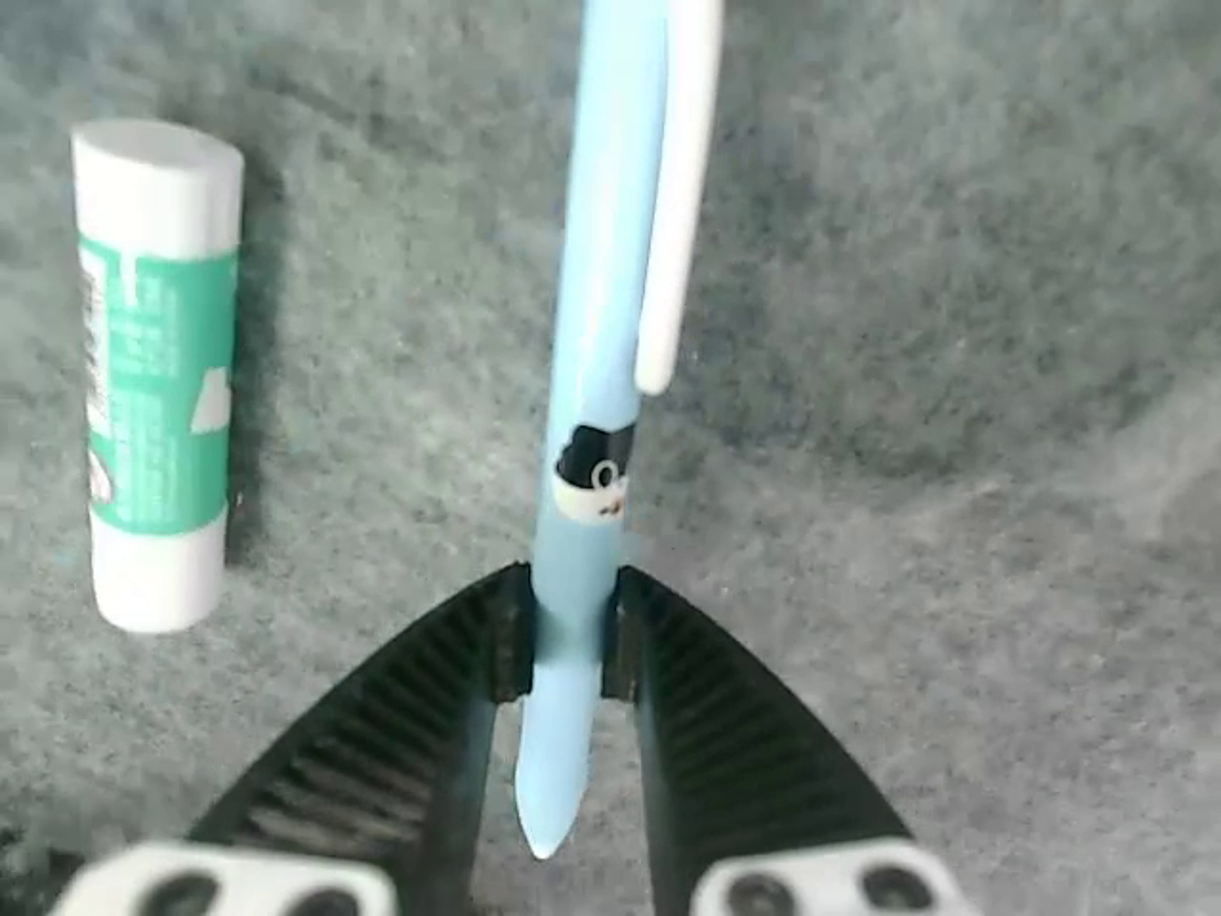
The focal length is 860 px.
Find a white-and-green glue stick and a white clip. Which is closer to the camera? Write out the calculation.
White-and-green glue stick: pixel (157, 373), depth ≈ 13.2 cm
White clip: pixel (670, 271), depth ≈ 10.2 cm
Compare the depths: 10.2 < 13.2
Answer: white clip
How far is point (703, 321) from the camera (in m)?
0.138
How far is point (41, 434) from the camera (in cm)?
15.6
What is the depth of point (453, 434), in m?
0.151
